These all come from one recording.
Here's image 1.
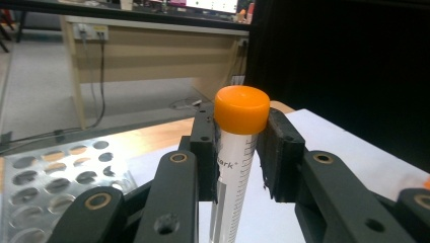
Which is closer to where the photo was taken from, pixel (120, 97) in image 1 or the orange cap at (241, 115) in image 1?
the orange cap at (241, 115) in image 1
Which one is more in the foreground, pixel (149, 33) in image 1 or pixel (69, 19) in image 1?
pixel (69, 19) in image 1
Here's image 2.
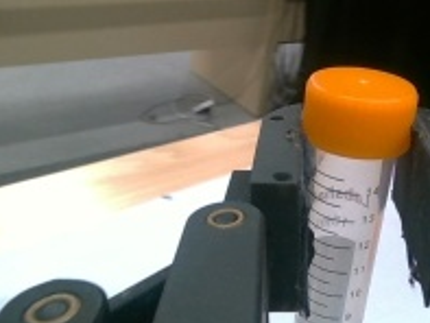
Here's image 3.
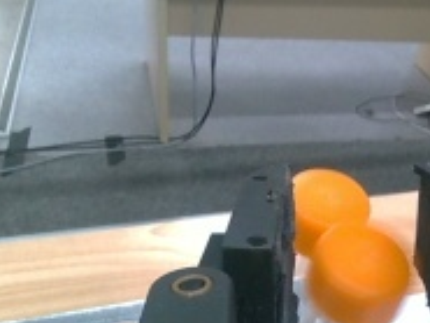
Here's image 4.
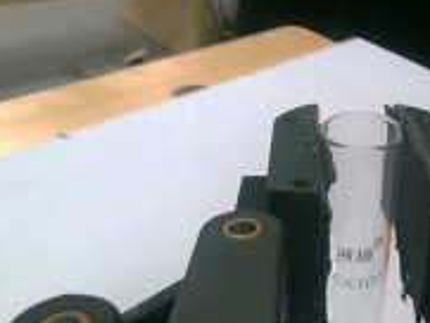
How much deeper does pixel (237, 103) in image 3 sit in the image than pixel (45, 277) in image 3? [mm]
1507 millimetres
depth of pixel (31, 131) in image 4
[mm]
445 millimetres
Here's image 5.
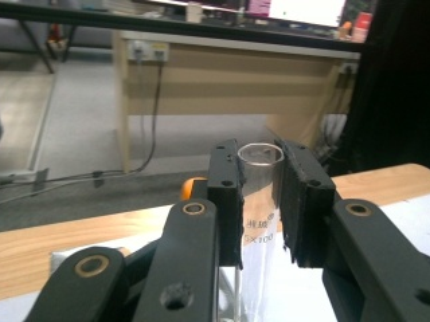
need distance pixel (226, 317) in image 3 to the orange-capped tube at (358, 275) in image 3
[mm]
38 millimetres
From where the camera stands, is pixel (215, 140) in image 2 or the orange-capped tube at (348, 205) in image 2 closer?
the orange-capped tube at (348, 205) in image 2
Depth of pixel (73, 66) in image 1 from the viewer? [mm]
1274 millimetres
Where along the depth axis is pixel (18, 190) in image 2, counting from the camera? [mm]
431 millimetres
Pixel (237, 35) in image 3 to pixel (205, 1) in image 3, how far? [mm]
133 millimetres
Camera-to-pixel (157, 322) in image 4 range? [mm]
70 millimetres
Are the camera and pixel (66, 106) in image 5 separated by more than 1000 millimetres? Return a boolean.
true
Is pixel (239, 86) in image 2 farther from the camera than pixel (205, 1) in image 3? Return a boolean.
true
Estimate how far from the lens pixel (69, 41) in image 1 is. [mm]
1197 millimetres
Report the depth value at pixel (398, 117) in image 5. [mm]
1277 millimetres
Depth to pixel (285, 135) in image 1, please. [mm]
81 millimetres
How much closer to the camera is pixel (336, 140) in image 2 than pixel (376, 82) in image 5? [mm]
1199 millimetres
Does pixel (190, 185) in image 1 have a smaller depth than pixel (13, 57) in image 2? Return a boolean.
true
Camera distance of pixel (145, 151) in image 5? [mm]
1605 millimetres
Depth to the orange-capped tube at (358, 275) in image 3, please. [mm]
91 millimetres
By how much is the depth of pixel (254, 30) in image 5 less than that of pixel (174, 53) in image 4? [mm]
1061 millimetres
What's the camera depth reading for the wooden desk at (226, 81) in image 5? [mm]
1500 millimetres
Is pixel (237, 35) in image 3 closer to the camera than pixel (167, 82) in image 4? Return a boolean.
false
